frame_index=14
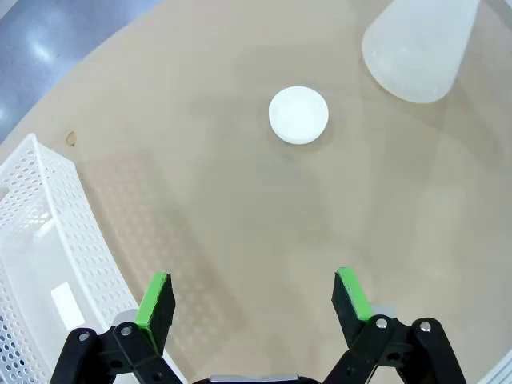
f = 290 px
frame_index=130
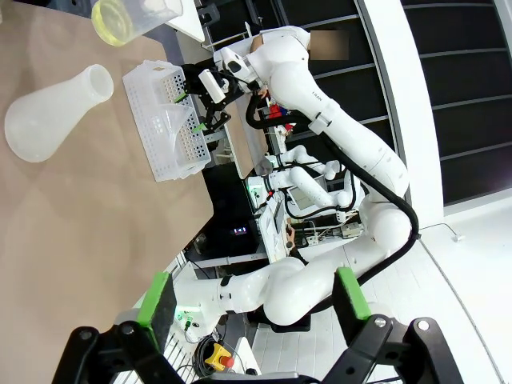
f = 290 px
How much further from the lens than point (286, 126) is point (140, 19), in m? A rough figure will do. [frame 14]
0.05 m

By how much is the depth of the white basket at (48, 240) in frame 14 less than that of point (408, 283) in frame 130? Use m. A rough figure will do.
2.95 m

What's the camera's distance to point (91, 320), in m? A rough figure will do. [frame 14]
0.26 m

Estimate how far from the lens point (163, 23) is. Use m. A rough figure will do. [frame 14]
0.29 m

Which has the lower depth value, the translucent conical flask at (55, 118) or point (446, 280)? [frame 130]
The translucent conical flask at (55, 118)

